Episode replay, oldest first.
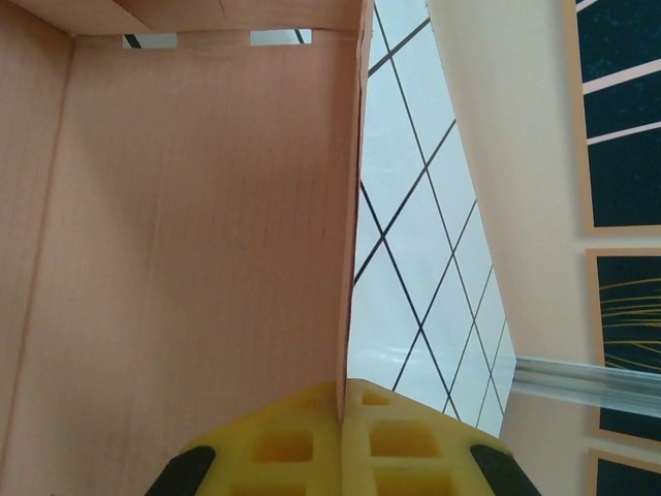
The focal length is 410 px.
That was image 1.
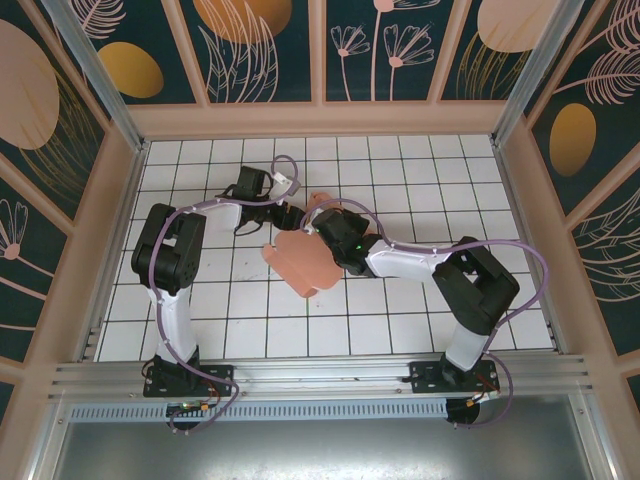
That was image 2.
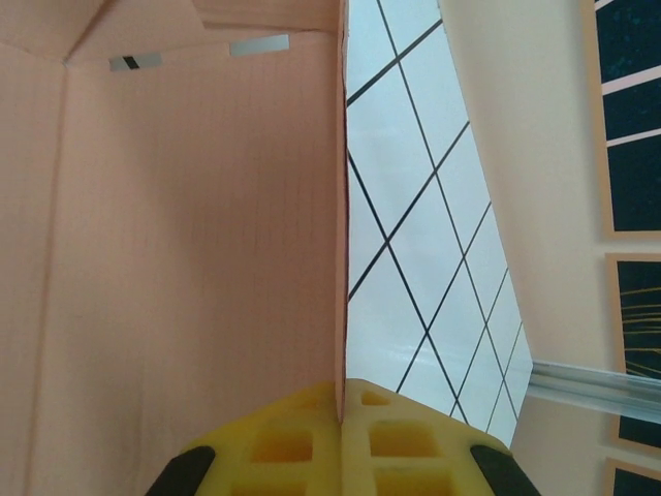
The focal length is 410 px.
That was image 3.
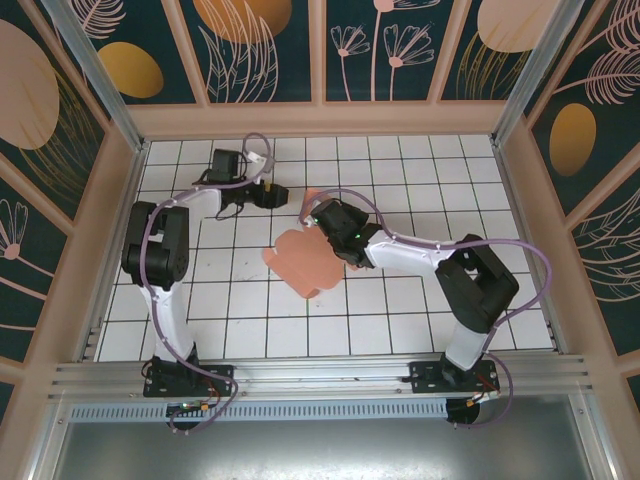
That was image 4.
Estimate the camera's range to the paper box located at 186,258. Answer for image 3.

14.5 centimeters.

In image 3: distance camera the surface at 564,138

41.4 centimeters.

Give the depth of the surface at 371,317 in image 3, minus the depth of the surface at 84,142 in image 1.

14.2 centimeters.

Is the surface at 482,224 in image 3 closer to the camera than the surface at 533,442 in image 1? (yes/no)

Yes.

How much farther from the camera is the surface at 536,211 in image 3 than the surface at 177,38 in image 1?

32.9 centimeters.

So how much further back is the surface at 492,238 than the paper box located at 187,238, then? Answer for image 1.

37.1 centimeters.

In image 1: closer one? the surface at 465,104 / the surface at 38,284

The surface at 38,284.

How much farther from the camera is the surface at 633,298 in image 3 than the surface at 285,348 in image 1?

35.3 centimeters.

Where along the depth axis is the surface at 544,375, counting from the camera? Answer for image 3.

63.3 centimeters.

